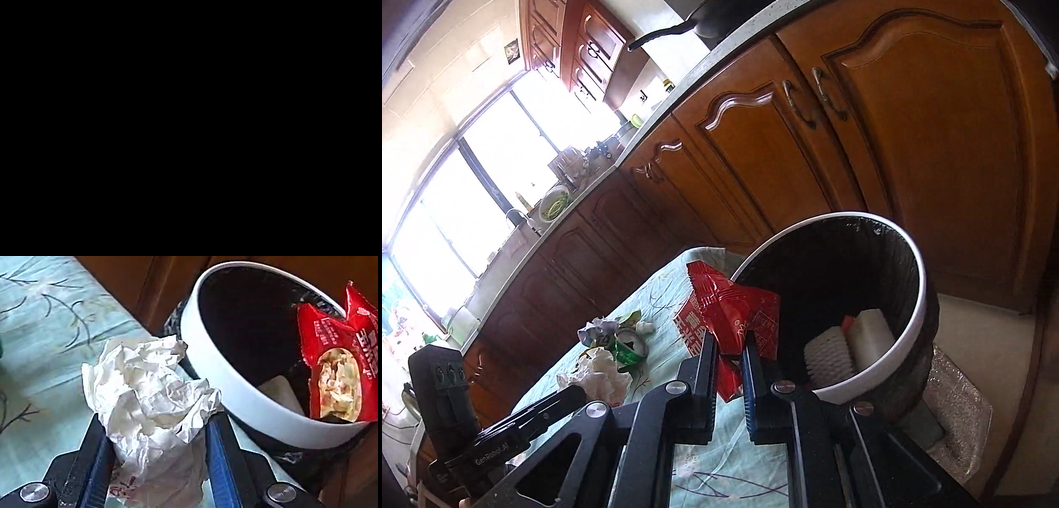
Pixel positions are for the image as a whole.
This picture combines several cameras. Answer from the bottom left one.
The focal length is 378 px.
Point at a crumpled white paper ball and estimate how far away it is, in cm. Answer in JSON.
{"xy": [152, 408], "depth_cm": 11.0}
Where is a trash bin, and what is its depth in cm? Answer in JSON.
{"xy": [224, 378], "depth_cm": 25.5}
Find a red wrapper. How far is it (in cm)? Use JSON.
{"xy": [348, 366], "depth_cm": 22.0}
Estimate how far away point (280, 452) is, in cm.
25.3
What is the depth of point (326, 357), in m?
0.237
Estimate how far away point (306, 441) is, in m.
0.246
